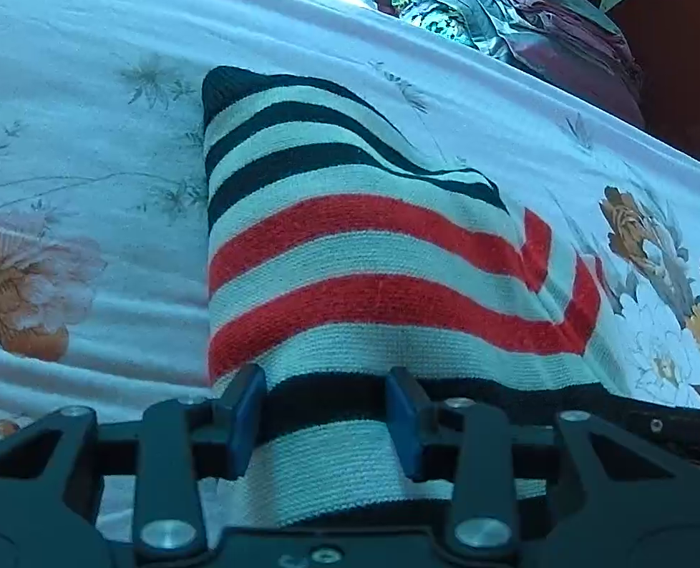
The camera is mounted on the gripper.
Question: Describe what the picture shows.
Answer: A gripper is positioned over a knitted garment with pale, black and red stripes, lying on a flower-patterned sheet, with more fabric piled in the background.

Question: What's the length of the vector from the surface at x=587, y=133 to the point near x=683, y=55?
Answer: Approx. 1091 mm

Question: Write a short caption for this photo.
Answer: Striped knit garment on a floral sheet

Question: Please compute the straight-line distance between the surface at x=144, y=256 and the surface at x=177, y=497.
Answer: Approx. 167 mm

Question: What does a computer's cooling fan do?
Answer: It moves air through the computer to carry heat away from its parts.

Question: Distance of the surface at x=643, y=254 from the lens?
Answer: Approx. 437 mm

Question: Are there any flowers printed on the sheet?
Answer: Yes, there are.

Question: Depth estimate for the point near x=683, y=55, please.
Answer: Approx. 1221 mm

